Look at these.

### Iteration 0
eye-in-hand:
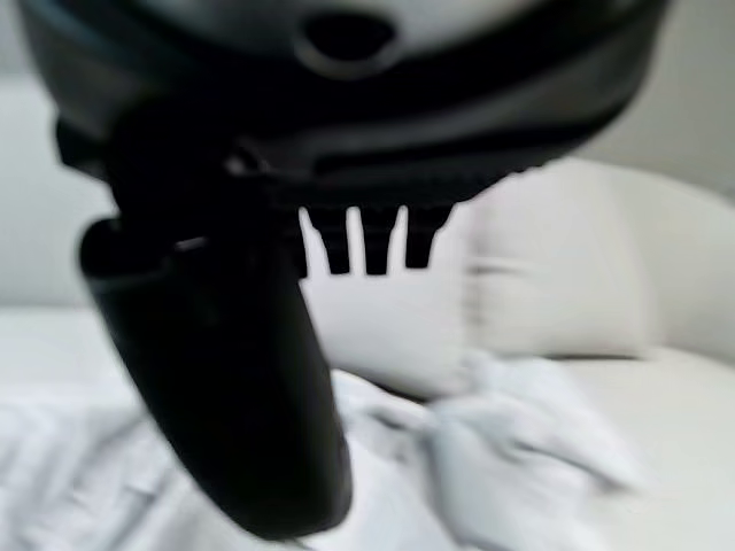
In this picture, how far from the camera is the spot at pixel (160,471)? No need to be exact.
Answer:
About 258 mm
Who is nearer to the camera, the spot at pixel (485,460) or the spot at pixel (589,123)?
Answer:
The spot at pixel (589,123)
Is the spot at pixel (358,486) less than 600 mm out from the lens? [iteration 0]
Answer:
Yes

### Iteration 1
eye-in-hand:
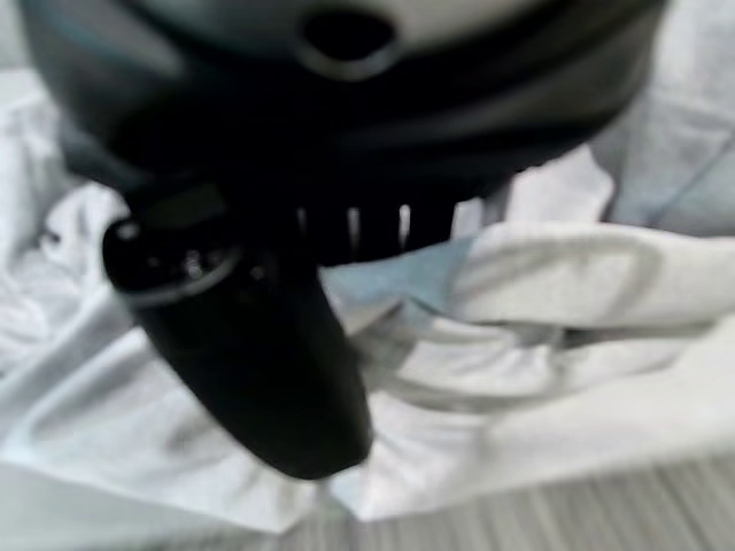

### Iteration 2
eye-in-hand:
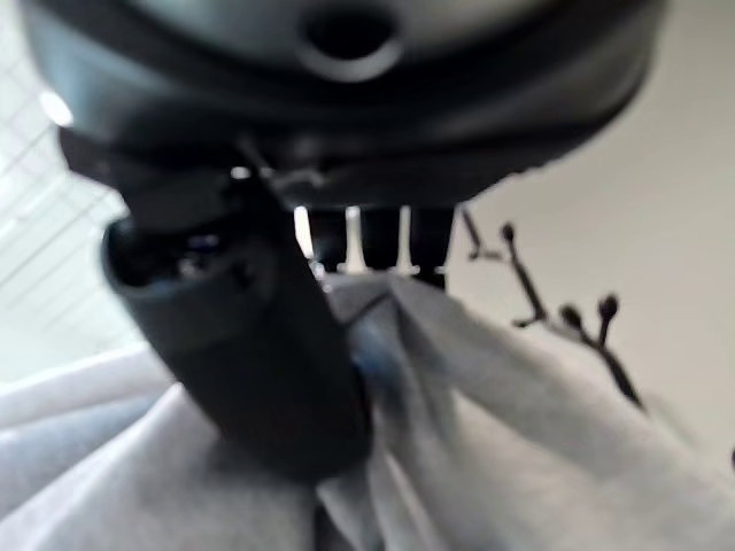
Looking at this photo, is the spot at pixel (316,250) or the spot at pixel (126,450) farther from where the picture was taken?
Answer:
The spot at pixel (316,250)
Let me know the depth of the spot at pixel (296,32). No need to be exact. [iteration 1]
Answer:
About 63 mm
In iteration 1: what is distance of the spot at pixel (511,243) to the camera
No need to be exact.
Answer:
About 110 mm
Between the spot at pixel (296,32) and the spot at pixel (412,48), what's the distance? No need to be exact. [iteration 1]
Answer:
About 26 mm
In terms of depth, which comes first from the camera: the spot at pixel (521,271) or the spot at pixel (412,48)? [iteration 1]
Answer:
The spot at pixel (412,48)
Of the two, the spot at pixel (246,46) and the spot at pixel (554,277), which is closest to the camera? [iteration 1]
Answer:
The spot at pixel (246,46)
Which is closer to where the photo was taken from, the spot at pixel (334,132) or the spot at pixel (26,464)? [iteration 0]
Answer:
The spot at pixel (334,132)
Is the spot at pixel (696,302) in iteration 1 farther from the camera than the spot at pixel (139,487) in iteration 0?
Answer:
No
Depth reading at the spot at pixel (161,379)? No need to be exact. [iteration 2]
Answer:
About 93 mm
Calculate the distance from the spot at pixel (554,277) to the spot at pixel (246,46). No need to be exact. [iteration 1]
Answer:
About 112 mm
